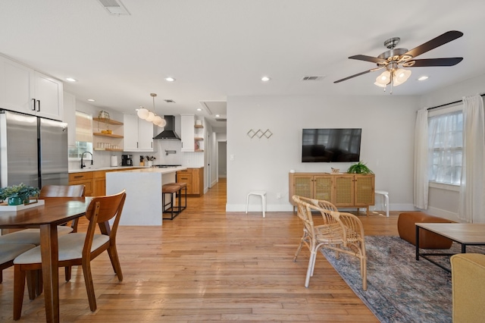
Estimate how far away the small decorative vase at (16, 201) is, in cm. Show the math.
Opposite edges: (7, 201), (23, 200)
Physical span ≈ 12.6 cm
Span in pixels = √((23 − 7)² + (201 − 200)²) = 16 px
Focal length ≈ 200 px
Distance = focal length × physical span / span in pixels = 200 × 12.6 / 16 = 157.5 cm
